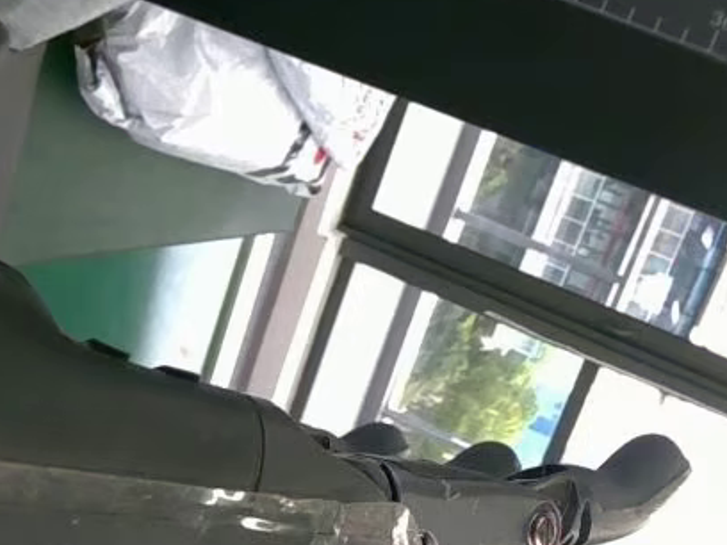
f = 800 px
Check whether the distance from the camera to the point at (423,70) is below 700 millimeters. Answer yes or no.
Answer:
yes
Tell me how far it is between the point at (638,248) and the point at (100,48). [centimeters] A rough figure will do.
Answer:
243 centimeters
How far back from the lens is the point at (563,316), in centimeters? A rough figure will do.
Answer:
272 centimeters
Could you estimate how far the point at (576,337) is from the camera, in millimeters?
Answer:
2696 millimeters
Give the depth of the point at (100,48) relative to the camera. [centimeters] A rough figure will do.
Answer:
43 centimeters
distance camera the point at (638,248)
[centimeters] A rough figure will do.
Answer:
261 centimeters
